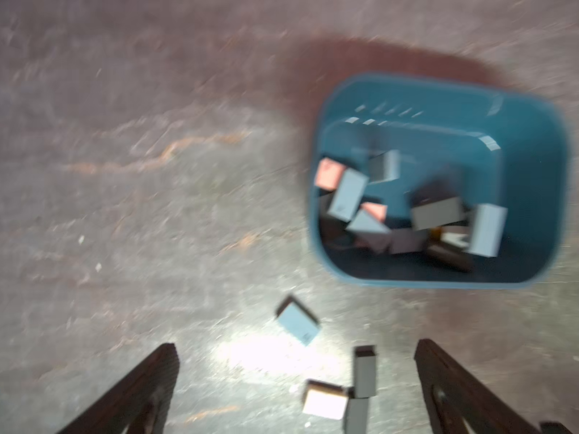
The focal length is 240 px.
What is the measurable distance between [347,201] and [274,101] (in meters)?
0.12

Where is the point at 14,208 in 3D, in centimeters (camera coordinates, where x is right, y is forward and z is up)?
(-25.6, 23.5, 0.7)

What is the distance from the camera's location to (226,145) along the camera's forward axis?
0.822ft

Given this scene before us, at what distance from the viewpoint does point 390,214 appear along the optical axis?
26.8 cm

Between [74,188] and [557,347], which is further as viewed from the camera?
[557,347]

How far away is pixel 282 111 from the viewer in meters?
0.25

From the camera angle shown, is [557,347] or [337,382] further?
[557,347]

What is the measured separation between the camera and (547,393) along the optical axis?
0.31 meters

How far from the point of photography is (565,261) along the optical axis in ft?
0.98

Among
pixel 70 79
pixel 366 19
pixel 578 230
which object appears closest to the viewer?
pixel 70 79

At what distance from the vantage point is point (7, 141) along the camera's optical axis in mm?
231

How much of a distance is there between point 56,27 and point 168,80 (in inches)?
4.11

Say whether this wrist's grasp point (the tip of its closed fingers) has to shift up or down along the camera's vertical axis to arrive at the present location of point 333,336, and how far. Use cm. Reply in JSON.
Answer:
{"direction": "down", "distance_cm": 7.6}

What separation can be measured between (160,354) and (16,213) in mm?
261

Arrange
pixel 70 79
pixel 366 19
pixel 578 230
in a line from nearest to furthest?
pixel 70 79, pixel 366 19, pixel 578 230

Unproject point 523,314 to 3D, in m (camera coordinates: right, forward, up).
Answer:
(0.293, 0.297, -0.114)

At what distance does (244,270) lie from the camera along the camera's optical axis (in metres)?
0.26

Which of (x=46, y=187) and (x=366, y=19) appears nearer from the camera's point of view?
(x=46, y=187)

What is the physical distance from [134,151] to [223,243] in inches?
4.70

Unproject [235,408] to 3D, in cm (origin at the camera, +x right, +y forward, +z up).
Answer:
(-5.8, 26.5, -19.3)

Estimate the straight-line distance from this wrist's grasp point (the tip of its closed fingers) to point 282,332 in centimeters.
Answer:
18.4

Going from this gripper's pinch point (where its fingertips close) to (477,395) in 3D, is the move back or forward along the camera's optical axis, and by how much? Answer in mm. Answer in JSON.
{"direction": "back", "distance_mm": 30}

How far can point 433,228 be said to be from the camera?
26.0 cm

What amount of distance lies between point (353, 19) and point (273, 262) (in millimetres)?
257

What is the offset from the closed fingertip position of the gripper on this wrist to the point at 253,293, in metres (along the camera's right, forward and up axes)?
(-0.041, 0.166, -0.027)

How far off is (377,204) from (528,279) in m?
0.15

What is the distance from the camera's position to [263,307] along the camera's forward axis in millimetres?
263
